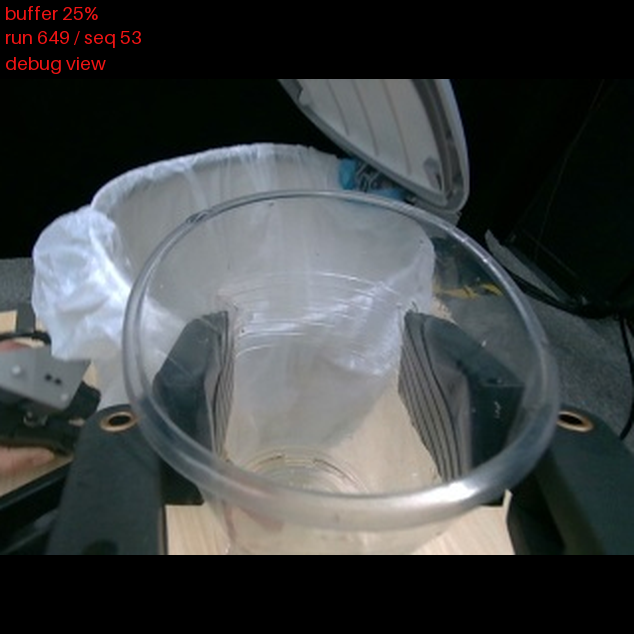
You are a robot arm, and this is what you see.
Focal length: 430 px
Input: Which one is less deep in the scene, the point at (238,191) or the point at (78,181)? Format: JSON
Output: {"value": "point at (238,191)"}
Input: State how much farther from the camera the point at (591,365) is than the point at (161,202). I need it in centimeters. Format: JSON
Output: {"value_cm": 116.1}
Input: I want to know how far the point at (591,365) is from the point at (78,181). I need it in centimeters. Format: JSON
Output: {"value_cm": 165.1}
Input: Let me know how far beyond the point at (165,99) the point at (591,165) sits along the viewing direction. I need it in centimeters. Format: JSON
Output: {"value_cm": 46.1}
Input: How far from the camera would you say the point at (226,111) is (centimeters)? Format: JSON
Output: {"value_cm": 102.6}
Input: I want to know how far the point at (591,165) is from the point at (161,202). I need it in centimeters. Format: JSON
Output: {"value_cm": 153.9}
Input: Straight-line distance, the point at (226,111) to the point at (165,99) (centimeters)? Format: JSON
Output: {"value_cm": 14.5}
